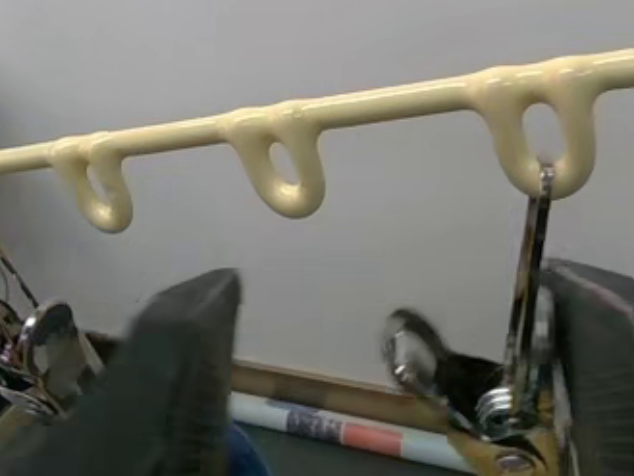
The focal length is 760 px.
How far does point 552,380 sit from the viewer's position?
0.10m

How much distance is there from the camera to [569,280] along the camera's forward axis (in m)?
0.10

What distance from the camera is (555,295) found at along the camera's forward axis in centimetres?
9.9

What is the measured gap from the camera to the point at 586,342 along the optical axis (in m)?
0.09

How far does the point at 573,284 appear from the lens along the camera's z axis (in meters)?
0.09

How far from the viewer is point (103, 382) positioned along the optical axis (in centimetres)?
7.8

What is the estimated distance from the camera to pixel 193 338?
8.2cm
